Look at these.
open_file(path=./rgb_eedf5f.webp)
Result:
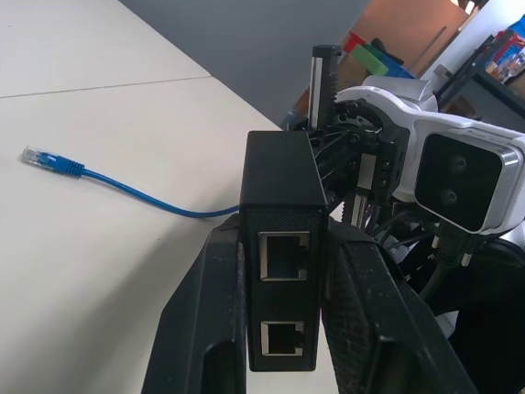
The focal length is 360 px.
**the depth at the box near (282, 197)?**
~8.4 centimetres

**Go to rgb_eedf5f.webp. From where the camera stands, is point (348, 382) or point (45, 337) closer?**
point (348, 382)

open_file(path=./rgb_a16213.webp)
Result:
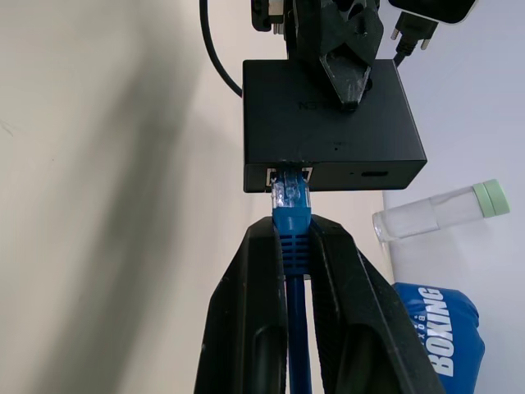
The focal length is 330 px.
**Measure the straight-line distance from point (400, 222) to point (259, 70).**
~55.6 centimetres

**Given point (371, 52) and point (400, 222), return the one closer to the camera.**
point (371, 52)

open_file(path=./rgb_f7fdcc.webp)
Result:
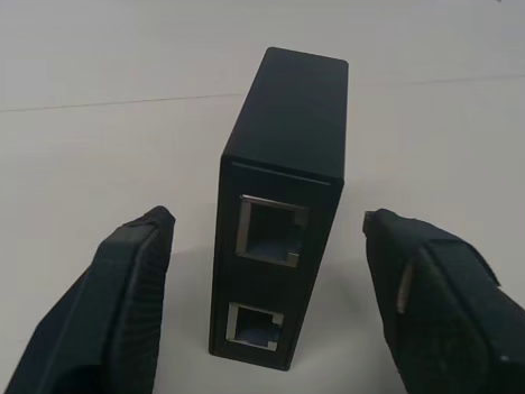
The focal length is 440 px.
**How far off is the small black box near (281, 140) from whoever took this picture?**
~8.3 centimetres

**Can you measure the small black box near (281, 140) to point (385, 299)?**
~3.9 centimetres

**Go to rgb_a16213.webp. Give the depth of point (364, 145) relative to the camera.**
~10.2 centimetres

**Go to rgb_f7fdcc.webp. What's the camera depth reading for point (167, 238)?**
~10.2 centimetres

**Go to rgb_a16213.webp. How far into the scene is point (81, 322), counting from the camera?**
~12.7 centimetres

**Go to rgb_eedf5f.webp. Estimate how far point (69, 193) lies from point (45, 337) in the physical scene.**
~10.5 centimetres

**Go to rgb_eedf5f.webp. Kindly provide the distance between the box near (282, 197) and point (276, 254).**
~1.3 centimetres

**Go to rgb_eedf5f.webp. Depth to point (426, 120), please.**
~17.5 centimetres

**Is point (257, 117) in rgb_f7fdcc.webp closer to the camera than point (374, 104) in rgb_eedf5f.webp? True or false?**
true

